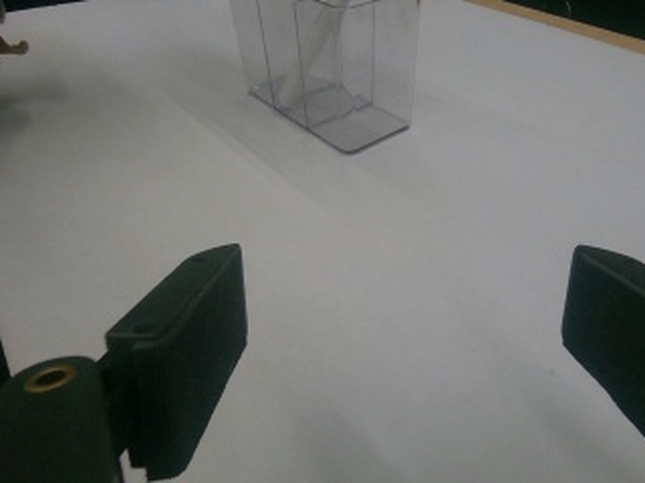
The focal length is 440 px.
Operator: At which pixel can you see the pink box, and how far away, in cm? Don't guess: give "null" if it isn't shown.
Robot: null
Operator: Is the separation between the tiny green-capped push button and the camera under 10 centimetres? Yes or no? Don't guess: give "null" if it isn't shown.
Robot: null
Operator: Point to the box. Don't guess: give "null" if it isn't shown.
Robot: (353,61)
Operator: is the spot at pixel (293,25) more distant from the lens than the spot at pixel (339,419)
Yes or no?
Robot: yes
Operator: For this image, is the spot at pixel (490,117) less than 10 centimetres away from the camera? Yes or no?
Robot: no
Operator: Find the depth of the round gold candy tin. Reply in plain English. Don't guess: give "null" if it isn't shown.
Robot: null
